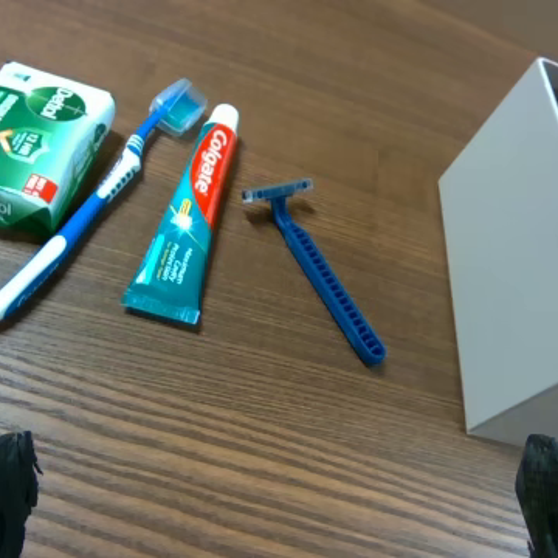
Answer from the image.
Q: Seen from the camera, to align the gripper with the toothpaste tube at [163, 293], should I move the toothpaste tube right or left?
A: Right.
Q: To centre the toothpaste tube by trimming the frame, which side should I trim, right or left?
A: Right.
